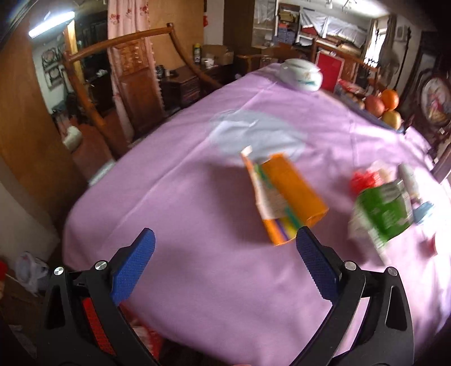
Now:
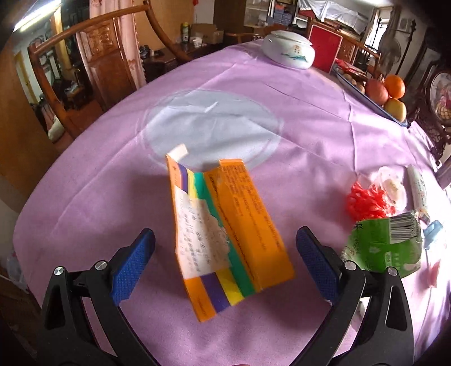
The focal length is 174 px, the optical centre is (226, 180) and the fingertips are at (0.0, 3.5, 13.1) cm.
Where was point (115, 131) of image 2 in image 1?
[185, 136]
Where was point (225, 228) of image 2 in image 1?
[281, 195]
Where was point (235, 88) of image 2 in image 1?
[267, 109]
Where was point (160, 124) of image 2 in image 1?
[222, 133]
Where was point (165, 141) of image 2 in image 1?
[228, 144]
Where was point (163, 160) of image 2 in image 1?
[233, 156]
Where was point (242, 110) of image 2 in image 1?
[276, 126]
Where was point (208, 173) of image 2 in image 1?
[264, 164]
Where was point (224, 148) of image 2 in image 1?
[269, 150]
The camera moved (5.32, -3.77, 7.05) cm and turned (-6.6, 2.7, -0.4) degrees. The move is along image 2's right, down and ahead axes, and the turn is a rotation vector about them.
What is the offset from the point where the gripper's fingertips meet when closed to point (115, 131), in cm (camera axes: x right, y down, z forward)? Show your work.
Match in image 1: (185, 136)
Lens distortion: too large to triangulate
Depth: about 16.1 cm
Right of the camera: about -12.5 cm
Down from the camera: about -5.4 cm
Offset = (right, down, depth) - fingertips = (-12.5, -5.4, 16.1) - (0.0, 3.5, 13.1) = (-12.5, -8.9, 3.0) cm
If I closed now, would that point be between the fingertips? no
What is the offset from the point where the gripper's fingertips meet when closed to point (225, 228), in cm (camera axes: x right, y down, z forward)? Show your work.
Match in image 1: (281, 195)
Lens distortion: small
With the camera's turn undone = (281, 195) rotated by (6.6, -2.7, 0.4) degrees = (272, 175)
Disparity in y = 175 - 228 = -53 px
Pixels from centre = 175 - 180 = -5 px
Depth = (focal length * move down - pixels from centre * move ahead) / disparity = (174 * (-3.77) - (-5) * 7.05) / (-53) = (-655.98 - (-35.25)) / (-53) = -620.73 / (-53) = 11.7 cm
Right of the camera: about -0.1 cm
Down from the camera: about 3.4 cm
Offset = (right, down, depth) - fingertips = (-0.1, 3.4, 11.7) - (0.0, 3.5, 13.1) = (-0.1, -0.1, -1.4) cm
If I closed now, would that point be between the fingertips? yes
